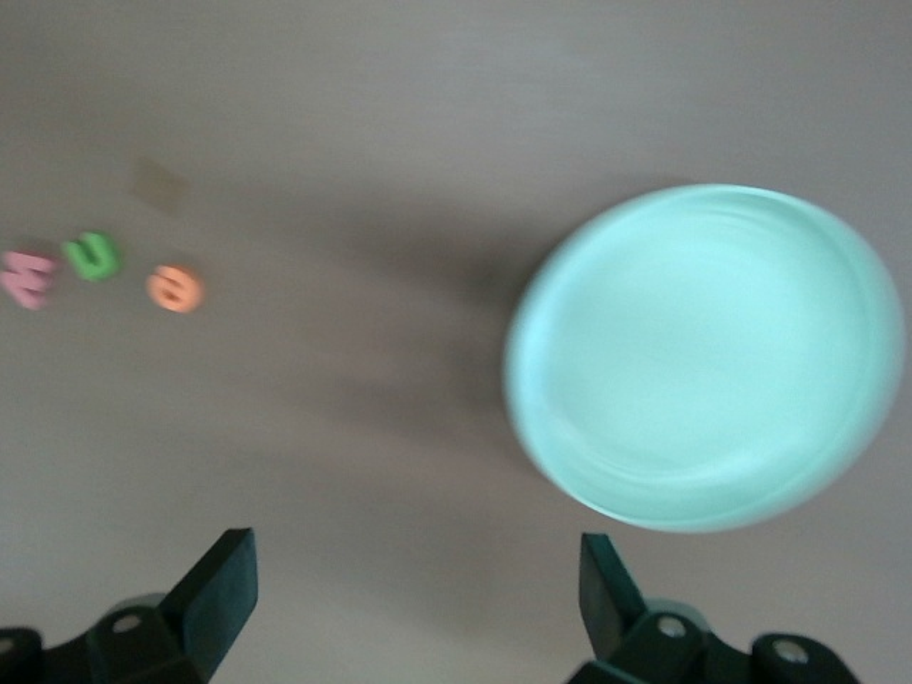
Prompt: Before grasping, in my camera's picture, do I need to go up or down to point straight at the round bright blue shallow plate at (x=704, y=349)? Return JSON.
Response: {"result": "up"}

Prompt: fingertips to the round bright blue shallow plate at (x=704, y=349), forward component along the tool axis only in millimeters? Return JSON.
Response: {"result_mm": 152}

Prompt: how far left or right do the fingers have to go to be in line with the round bright blue shallow plate at (x=704, y=349)
(Unit: millimeters) Return JSON. Positive means right.
Response: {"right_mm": 151}

